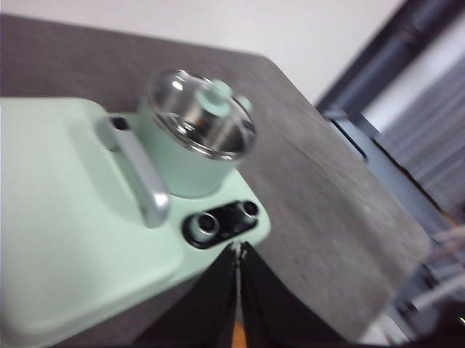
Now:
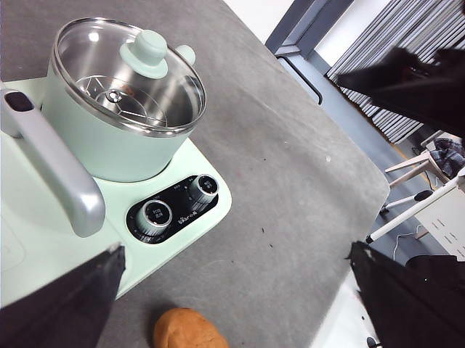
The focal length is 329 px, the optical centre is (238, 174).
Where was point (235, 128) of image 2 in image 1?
[278, 170]
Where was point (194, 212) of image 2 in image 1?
[236, 230]
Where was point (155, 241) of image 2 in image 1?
[200, 247]
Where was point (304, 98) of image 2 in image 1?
[346, 152]
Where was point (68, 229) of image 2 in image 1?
[142, 220]
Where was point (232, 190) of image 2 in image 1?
[272, 220]
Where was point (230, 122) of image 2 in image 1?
[274, 164]
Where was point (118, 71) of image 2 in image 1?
[188, 111]
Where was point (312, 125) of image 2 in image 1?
[351, 176]
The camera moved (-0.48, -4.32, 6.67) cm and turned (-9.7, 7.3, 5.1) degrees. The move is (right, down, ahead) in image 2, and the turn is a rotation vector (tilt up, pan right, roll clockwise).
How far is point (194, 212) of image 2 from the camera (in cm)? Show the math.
In image 1: (236, 230)
Lens distortion: small
Without the rotation = (236, 230) rotated by (9.7, -7.3, -5.1) degrees = (197, 176)
Disparity in y = 176 - 212 = -36 px
Pixels from centre = 176 - 174 = 2 px
Depth = (focal length * move down - pixels from centre * move ahead) / disparity = (329 * (-4.32) - 2 * 6.67) / (-36) = (-1421.28 - 13.34) / (-36) = -1434.62 / (-36) = 39.9 cm
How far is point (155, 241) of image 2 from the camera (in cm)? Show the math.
In image 1: (200, 247)
Lens distortion: small
Without the rotation = (200, 247) rotated by (9.7, -7.3, -5.1) degrees = (162, 196)
Disparity in y = 196 - 241 = -45 px
Pixels from centre = 196 - 174 = 22 px
Depth = (focal length * move down - pixels from centre * move ahead) / disparity = (329 * (-4.32) - 22 * 6.67) / (-45) = (-1421.28 - 146.74) / (-45) = -1568.02 / (-45) = 34.8 cm
